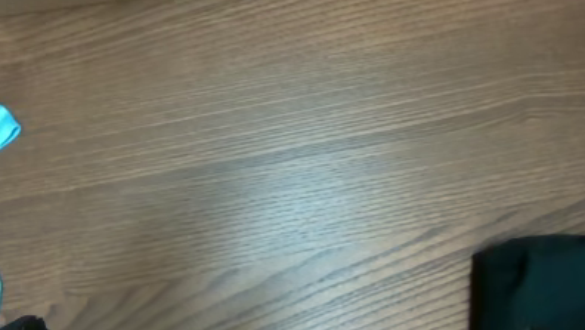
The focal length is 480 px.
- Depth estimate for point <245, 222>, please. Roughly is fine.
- 16 inches.
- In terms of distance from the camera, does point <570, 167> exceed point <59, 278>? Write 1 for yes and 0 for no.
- 1
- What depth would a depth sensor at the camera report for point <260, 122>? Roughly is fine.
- 17 inches.
